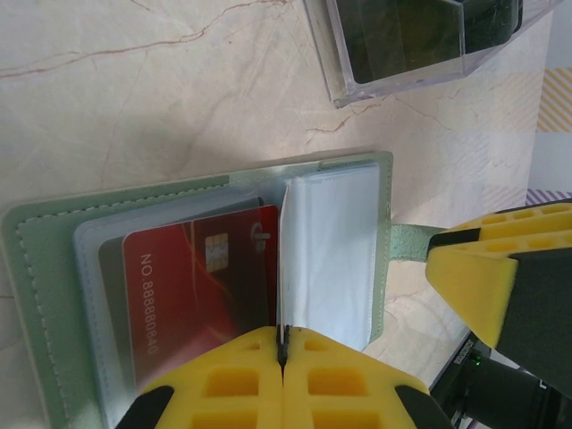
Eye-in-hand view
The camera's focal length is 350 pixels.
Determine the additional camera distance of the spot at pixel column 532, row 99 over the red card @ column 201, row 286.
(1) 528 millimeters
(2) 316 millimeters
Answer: (2) 316 millimeters
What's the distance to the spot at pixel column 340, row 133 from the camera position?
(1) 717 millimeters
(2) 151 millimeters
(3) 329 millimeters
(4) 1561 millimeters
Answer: (2) 151 millimeters
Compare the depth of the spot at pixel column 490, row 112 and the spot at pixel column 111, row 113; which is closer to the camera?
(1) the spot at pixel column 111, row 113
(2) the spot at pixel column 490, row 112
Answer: (1) the spot at pixel column 111, row 113
